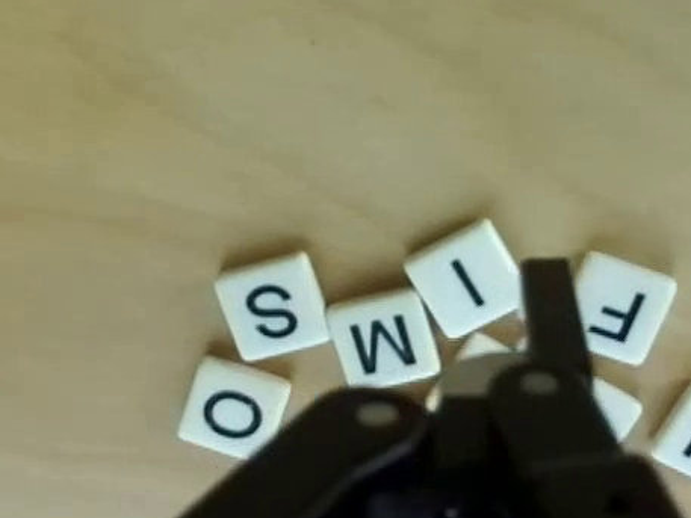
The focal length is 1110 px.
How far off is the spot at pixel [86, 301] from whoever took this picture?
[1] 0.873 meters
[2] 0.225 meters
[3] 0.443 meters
[2] 0.225 meters
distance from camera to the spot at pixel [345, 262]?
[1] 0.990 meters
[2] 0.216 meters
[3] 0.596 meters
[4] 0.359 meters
[2] 0.216 meters
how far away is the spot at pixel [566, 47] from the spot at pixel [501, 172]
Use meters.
0.026 meters.
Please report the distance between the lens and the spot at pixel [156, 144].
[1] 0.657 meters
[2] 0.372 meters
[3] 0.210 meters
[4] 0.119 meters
[3] 0.210 meters
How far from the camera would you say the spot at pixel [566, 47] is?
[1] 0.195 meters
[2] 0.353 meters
[1] 0.195 meters
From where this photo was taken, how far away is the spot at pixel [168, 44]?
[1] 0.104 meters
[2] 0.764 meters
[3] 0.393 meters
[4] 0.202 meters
[4] 0.202 meters
